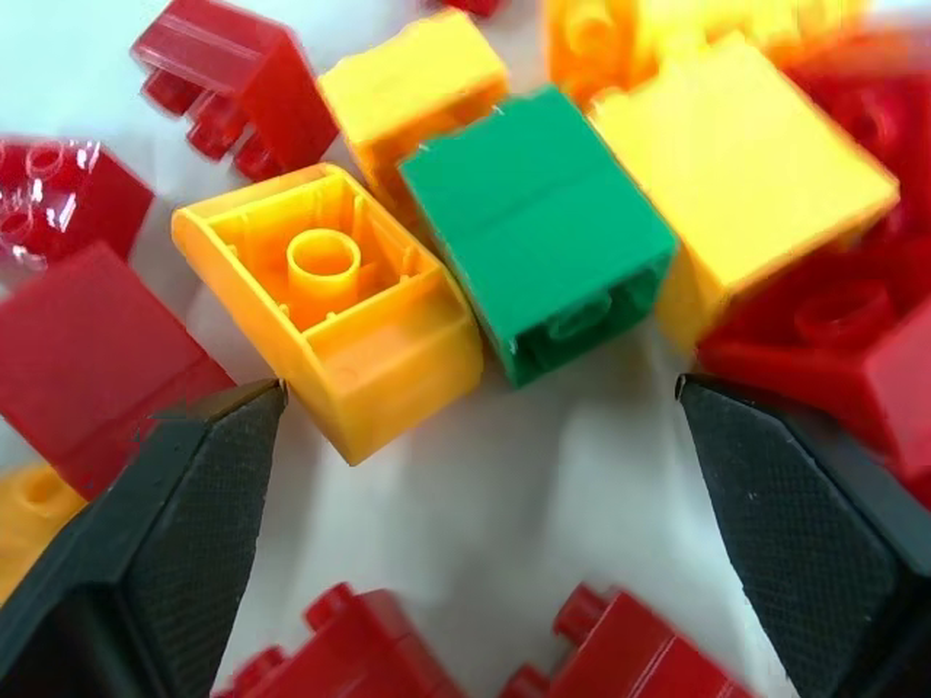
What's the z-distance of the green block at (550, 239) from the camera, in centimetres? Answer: About 8.9 cm.
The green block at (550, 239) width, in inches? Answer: roughly 1.2 in
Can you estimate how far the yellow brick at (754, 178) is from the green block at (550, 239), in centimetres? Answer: Looks like 3.3 cm.
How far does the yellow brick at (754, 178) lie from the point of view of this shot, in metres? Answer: It's roughly 0.089 m from the lens.
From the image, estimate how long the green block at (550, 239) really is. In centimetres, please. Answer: 4.4 cm or so.
